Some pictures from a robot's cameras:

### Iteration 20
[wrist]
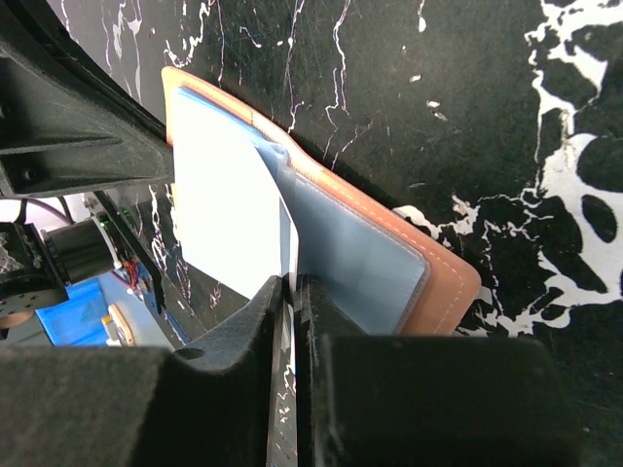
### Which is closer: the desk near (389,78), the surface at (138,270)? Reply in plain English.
Looking at the desk near (389,78) and the surface at (138,270), the camera sits closer to the desk near (389,78).

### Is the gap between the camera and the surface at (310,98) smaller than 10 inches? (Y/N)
Y

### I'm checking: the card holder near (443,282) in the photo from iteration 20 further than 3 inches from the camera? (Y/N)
Y


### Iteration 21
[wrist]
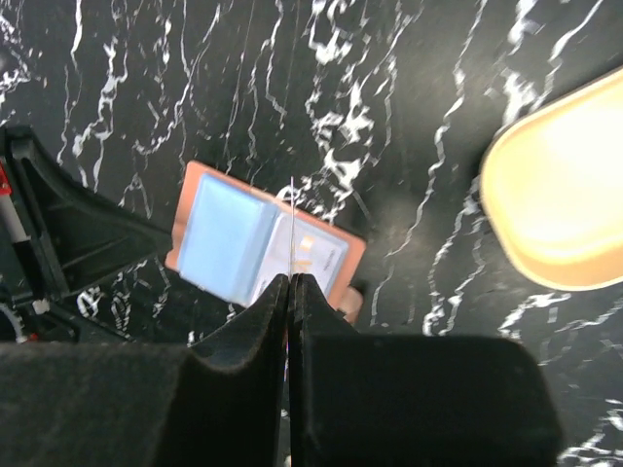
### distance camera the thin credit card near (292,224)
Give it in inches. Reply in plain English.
The camera depth at the thin credit card near (292,224) is 11.6 inches.

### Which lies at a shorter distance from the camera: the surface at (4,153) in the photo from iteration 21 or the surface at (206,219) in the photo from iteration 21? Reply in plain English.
In the depth comparison of the surface at (4,153) in the photo from iteration 21 and the surface at (206,219) in the photo from iteration 21, the closer one is the surface at (4,153) in the photo from iteration 21.


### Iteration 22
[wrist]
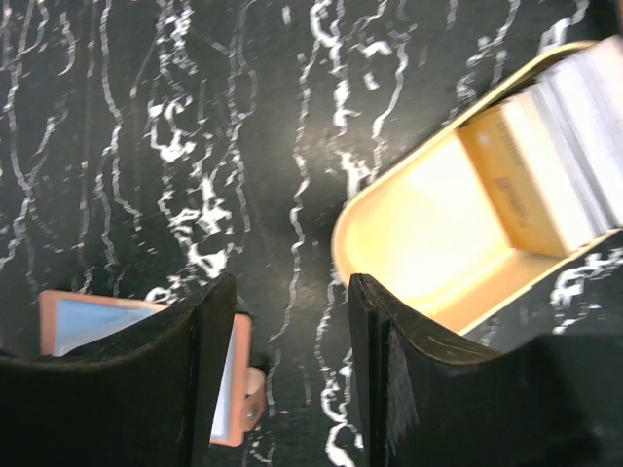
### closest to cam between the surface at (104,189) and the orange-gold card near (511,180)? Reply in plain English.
For the surface at (104,189) versus the orange-gold card near (511,180), closer to the camera is the orange-gold card near (511,180).

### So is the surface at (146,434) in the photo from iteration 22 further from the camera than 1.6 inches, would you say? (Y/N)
Y

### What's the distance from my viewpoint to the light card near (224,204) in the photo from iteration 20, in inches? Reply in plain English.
The light card near (224,204) in the photo from iteration 20 sits 6.7 inches from the camera.

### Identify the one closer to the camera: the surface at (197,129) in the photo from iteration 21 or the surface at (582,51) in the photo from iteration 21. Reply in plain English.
Between the surface at (582,51) in the photo from iteration 21 and the surface at (197,129) in the photo from iteration 21, the nearer to the camera turns out to be the surface at (582,51) in the photo from iteration 21.

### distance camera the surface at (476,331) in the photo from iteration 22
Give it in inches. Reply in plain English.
Along the camera's viewing axis, the surface at (476,331) in the photo from iteration 22 is 10.4 inches out.

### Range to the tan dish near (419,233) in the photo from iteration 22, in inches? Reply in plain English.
The picture puts the tan dish near (419,233) in the photo from iteration 22 at a depth of 10.0 inches.

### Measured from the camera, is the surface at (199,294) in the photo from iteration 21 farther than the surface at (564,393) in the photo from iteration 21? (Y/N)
Y

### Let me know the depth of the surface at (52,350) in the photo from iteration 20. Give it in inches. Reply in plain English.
The surface at (52,350) in the photo from iteration 20 sits 1.3 inches from the camera.

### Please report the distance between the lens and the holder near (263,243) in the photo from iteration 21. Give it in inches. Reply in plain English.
The distance from the camera to the holder near (263,243) in the photo from iteration 21 is 12.2 inches.

